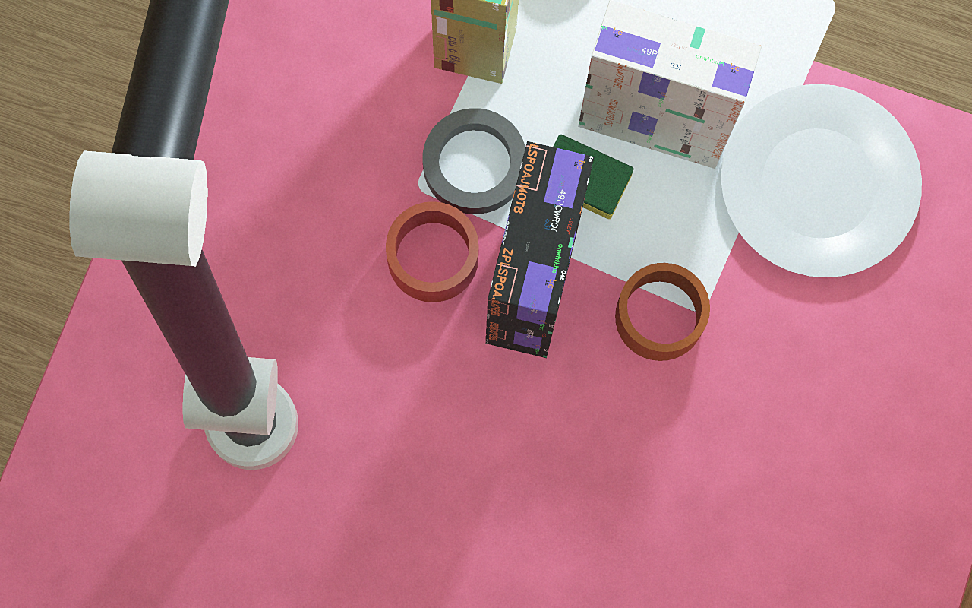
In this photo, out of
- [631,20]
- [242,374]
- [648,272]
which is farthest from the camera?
[648,272]

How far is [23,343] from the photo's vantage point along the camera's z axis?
276.6 centimetres

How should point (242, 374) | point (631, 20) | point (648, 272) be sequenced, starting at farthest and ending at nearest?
point (648, 272) → point (631, 20) → point (242, 374)

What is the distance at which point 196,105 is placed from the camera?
1261 mm

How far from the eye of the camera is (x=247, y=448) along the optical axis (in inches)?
73.54

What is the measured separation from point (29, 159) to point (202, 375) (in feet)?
4.551

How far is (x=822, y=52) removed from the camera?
288.1cm

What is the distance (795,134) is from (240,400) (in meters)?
0.689

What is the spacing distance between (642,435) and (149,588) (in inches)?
20.60

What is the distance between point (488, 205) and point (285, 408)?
0.978 ft

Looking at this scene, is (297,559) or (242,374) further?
(297,559)

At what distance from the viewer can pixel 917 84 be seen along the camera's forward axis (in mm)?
2870

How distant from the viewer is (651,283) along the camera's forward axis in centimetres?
194.5

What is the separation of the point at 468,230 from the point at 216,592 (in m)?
0.447

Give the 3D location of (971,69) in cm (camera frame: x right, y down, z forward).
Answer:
(75.2, -36.3, 287.7)

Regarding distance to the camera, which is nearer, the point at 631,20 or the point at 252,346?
the point at 631,20

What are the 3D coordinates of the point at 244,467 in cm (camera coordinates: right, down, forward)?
(-24.4, 16.6, 188.1)

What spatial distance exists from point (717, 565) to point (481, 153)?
0.496m

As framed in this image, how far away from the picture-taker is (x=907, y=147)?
1964 mm

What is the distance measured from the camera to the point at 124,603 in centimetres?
186.7

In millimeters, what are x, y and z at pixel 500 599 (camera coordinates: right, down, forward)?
(15, 297, 1872)

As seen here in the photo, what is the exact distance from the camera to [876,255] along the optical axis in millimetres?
1938
